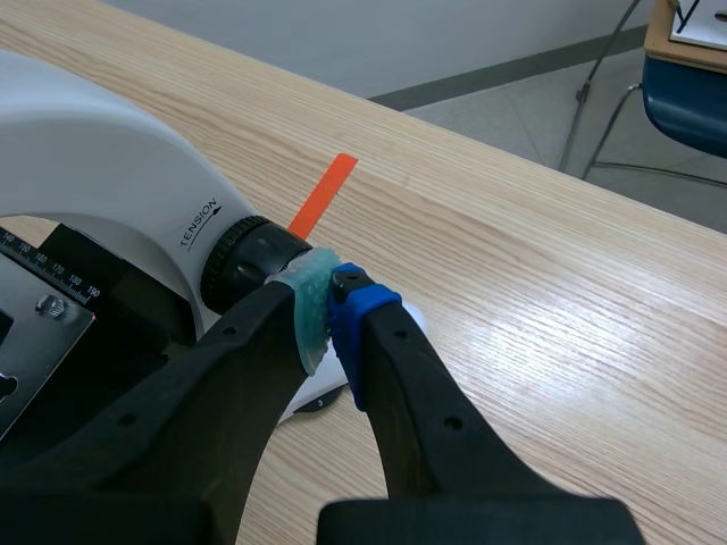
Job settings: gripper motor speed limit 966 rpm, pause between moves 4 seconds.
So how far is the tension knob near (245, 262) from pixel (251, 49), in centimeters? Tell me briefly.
Straight line: 100.0 centimeters.
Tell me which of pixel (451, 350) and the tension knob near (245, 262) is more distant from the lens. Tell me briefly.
Pixel (451, 350) is the more distant one.
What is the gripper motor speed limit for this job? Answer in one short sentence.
The gripper motor speed limit is 966 rpm.
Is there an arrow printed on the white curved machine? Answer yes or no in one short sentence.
Yes, an arrow is printed on the white machine.
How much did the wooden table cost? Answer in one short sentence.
I can't tell the table's price from a photo.
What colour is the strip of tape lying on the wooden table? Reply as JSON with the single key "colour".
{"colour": "orange"}
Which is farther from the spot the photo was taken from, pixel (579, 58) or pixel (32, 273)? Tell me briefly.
Pixel (579, 58), it's more distant.
